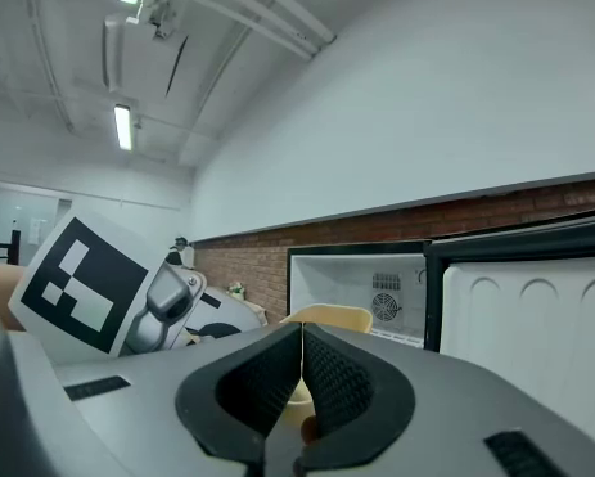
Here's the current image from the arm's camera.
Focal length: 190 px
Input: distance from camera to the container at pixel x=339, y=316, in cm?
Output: 26.1
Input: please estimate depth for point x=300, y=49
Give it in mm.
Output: 1153
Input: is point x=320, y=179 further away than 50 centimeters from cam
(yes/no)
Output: Yes
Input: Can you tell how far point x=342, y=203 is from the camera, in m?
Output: 0.947
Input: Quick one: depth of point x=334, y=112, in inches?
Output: 39.7
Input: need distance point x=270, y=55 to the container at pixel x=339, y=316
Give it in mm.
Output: 2381
